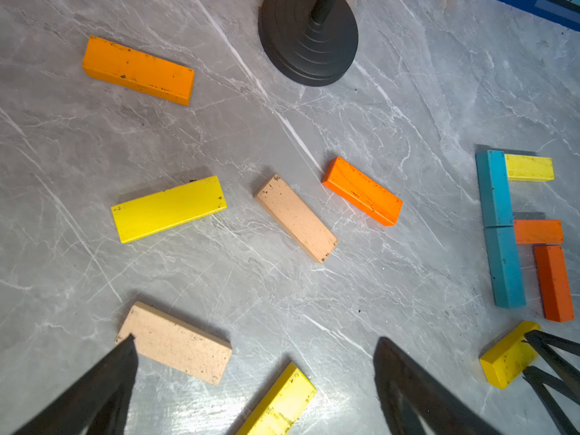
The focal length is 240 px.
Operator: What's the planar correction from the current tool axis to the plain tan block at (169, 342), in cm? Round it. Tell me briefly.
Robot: Go 7 cm to the left and 9 cm down.
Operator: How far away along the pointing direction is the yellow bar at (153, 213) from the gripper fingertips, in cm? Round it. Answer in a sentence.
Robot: The along-axis distance from the fingertips to the yellow bar at (153, 213) works out to 12 cm.
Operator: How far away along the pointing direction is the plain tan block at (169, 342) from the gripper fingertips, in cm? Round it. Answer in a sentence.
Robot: The along-axis distance from the fingertips to the plain tan block at (169, 342) works out to 7 cm.
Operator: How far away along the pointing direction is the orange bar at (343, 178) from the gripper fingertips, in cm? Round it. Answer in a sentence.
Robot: The along-axis distance from the fingertips to the orange bar at (343, 178) works out to 18 cm.
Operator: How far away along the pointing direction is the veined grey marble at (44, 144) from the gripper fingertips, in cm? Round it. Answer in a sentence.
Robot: The along-axis distance from the fingertips to the veined grey marble at (44, 144) works out to 14 cm.
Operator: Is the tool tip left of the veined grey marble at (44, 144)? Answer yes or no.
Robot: no
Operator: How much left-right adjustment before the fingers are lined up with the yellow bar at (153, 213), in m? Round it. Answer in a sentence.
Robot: Laterally, the yellow bar at (153, 213) lies away from the gripper tips by 0.09 m to the left.
